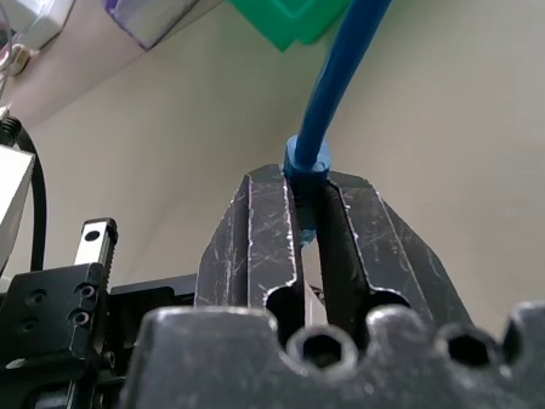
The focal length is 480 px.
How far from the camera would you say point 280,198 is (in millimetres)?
83

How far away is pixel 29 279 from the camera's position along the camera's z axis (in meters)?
0.150

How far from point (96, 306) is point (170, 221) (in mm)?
101

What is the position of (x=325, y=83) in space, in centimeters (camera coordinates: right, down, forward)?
(0.9, -2.0, 8.0)

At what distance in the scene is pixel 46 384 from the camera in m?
0.127

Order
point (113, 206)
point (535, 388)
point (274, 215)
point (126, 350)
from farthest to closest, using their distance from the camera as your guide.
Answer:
point (113, 206) > point (126, 350) > point (274, 215) > point (535, 388)

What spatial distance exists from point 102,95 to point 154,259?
0.656 ft

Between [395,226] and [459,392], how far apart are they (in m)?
0.033

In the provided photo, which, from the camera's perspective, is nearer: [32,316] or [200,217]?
[32,316]

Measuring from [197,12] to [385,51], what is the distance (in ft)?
0.602

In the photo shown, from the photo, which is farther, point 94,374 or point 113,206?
point 113,206

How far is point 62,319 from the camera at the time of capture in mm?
134

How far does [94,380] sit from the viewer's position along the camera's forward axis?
13.6cm

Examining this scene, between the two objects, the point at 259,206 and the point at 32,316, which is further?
the point at 32,316

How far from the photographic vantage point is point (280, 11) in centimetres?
20.9

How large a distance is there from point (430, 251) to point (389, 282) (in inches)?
0.45

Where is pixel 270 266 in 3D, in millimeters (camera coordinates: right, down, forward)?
(-1, 9, 68)

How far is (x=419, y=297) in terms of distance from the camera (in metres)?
0.067

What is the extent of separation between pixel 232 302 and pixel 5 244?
82 mm

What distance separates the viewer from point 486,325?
13.4 centimetres

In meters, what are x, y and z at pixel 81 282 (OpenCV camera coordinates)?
(-0.059, 0.024, 0.148)

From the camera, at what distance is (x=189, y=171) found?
25.3 cm

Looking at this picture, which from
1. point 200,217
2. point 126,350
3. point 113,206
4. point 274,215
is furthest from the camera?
point 113,206
